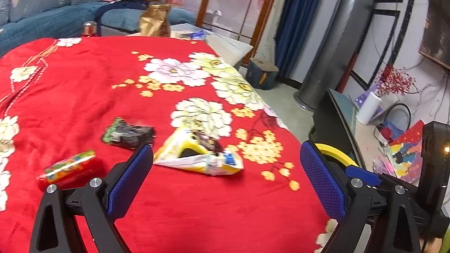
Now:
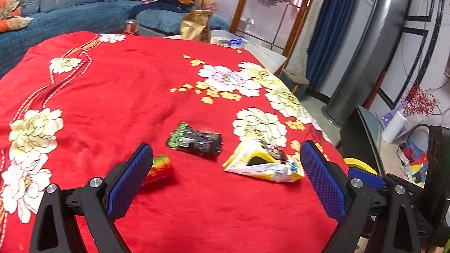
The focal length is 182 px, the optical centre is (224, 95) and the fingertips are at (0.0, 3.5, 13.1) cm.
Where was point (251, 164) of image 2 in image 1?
[182, 156]
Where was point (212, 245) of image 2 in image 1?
[139, 240]
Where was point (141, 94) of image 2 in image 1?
[83, 94]
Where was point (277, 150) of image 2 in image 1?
[212, 140]
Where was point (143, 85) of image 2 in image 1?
[87, 85]
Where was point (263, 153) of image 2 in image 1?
[193, 144]
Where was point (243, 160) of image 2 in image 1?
[172, 152]
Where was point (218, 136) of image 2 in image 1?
[150, 129]
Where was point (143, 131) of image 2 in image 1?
[80, 128]
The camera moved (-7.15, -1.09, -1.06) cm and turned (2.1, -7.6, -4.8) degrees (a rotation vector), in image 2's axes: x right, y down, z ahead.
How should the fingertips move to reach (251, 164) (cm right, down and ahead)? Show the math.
Match in image 1: (182, 156)
Lens distortion: too large to triangulate
Depth by eye ≈ 24.4 cm
Right of the camera ≈ 3.9 cm
Down from the camera ≈ 9.7 cm
Offset = (right, down, depth) − fingertips = (3.9, 9.7, 24.4) − (0.0, 3.5, 13.1) = (3.9, 6.2, 11.3) cm
Is that point where the fingertips would close? no
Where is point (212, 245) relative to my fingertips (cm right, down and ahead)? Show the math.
Match in image 1: (139, 240)
Lens distortion: too large to triangulate
Depth by eye ≈ 14.3 cm
Right of the camera ≈ -1.2 cm
Down from the camera ≈ 15.8 cm
Offset = (right, down, depth) − fingertips = (-1.2, 15.8, 14.3) − (0.0, 3.5, 13.1) = (-1.2, 12.3, 1.2) cm
Is that point where the fingertips would close? no
